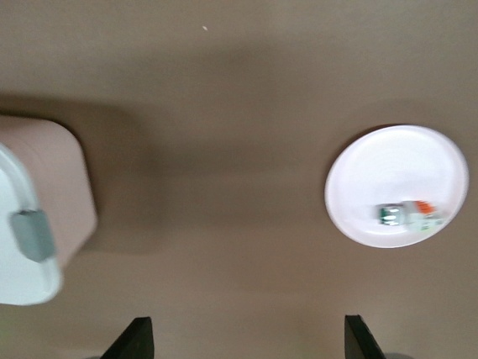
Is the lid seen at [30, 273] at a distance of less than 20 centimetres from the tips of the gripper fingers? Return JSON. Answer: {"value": false}
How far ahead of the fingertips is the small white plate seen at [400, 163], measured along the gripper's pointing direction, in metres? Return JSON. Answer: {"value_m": 0.288}
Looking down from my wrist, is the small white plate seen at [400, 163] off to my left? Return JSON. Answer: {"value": false}
